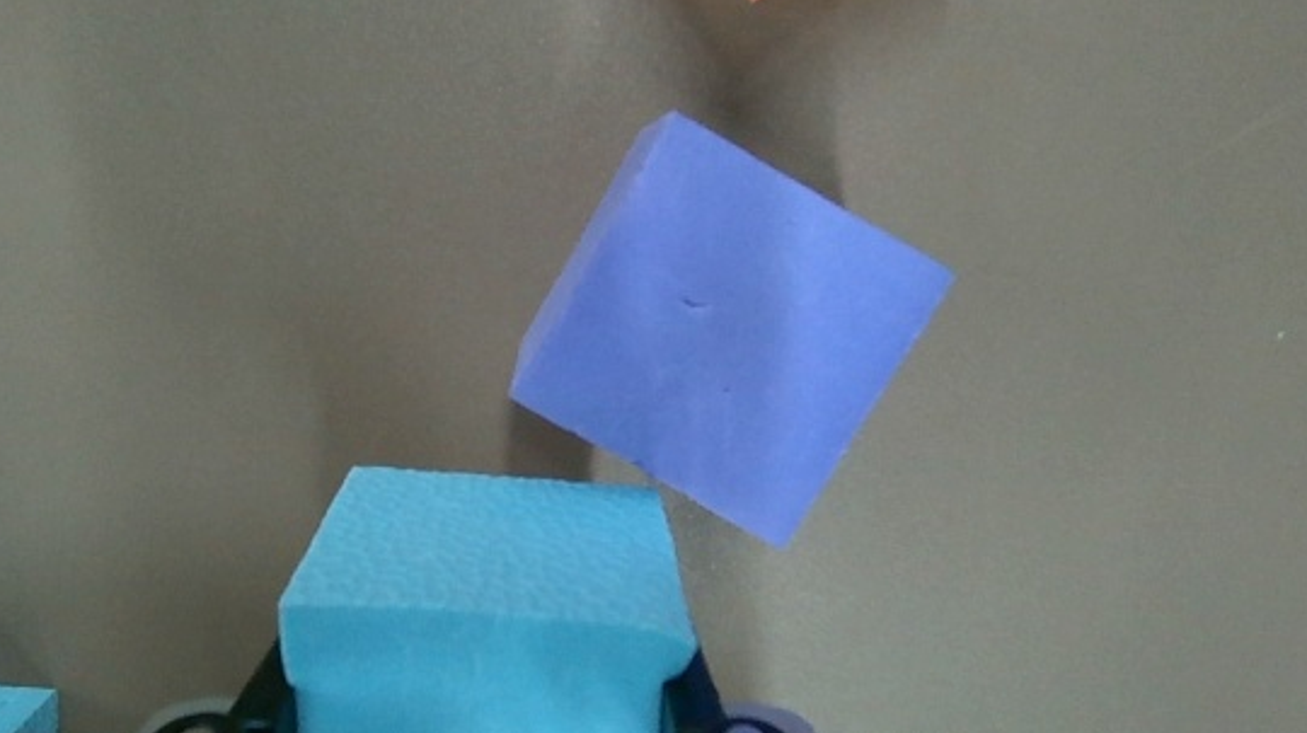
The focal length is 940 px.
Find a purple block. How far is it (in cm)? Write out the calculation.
Pixel: (727, 322)
Opposite edges: (644, 469), (806, 189)
Size in the image = sqrt((806 - 644)^2 + (469 - 189)^2) = 323 px
True size ≈ 5.9 cm
Depth = focal length * true size / size in the image = 940 * 5.9 / 323 = 17.2 cm
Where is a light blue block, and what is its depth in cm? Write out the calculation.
Pixel: (490, 632)
Opposite edges: (296, 685), (659, 694)
Size in the image = sqrt((659 - 296)^2 + (694 - 685)^2) = 363 px
True size ≈ 5.1 cm
Depth = focal length * true size / size in the image = 940 * 5.1 / 363 = 13.2 cm
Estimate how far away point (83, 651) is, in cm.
24.5
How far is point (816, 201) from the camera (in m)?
0.168
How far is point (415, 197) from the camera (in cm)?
22.6
